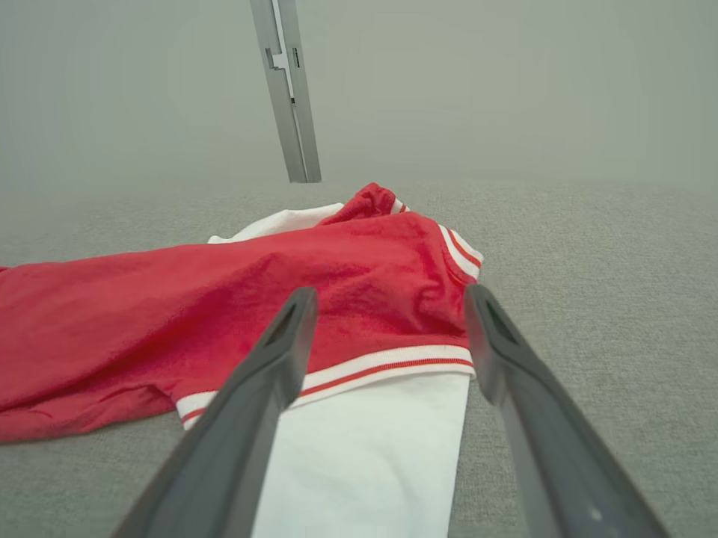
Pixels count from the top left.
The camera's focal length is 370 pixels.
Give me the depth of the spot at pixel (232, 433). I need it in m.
~0.07 meters
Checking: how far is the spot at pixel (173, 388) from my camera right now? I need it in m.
~0.20 meters
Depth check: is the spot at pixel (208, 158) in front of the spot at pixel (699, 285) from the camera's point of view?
No
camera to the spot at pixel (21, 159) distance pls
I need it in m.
~0.87 meters
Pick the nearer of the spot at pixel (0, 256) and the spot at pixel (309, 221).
The spot at pixel (309, 221)
